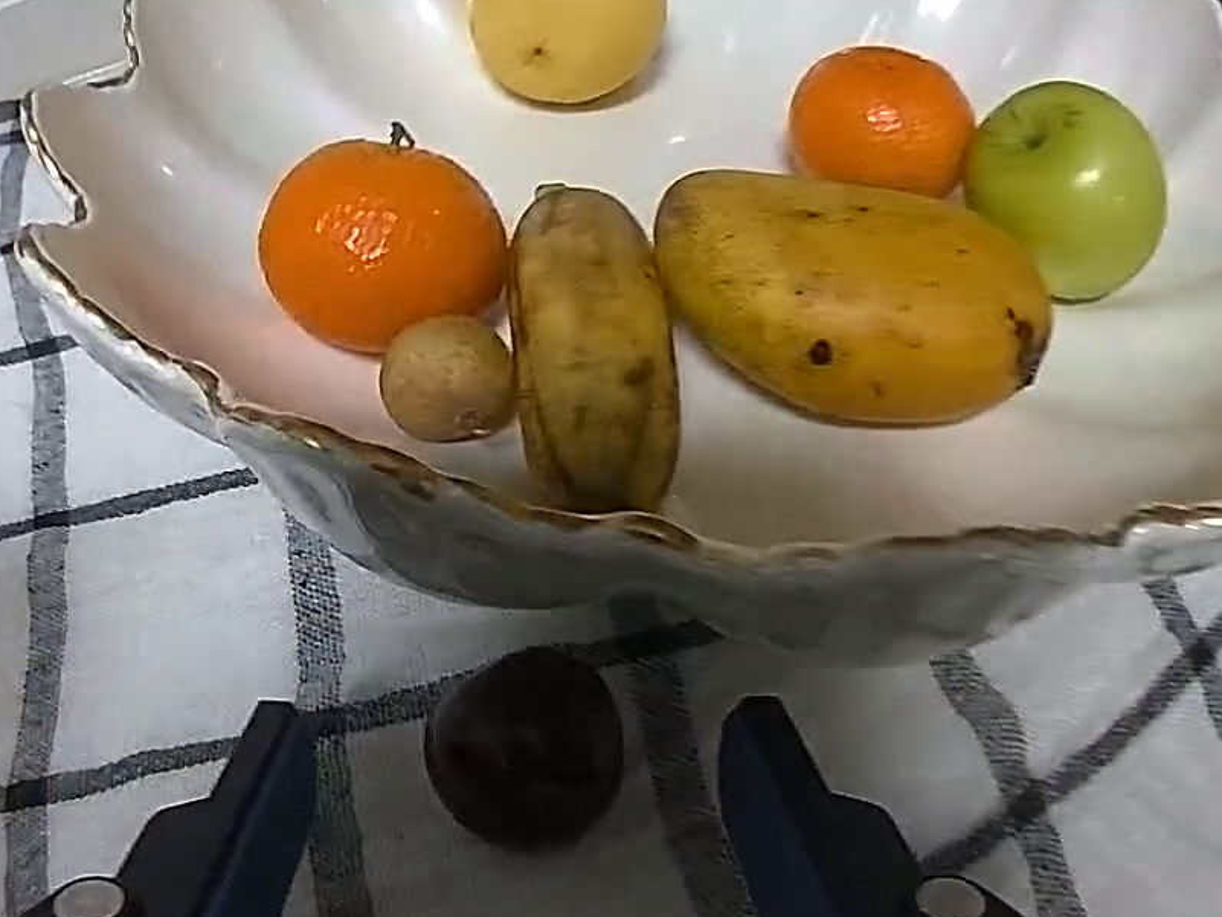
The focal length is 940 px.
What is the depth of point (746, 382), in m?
0.174
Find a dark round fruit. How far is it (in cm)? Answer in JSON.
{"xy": [530, 748], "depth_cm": 12.5}
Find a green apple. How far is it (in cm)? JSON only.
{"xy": [1065, 185], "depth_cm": 16.6}
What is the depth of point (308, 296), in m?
0.170
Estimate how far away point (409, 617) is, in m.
0.162
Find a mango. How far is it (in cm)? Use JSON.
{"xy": [856, 296], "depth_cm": 14.8}
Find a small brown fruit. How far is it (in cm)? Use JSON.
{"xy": [446, 379], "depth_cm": 15.8}
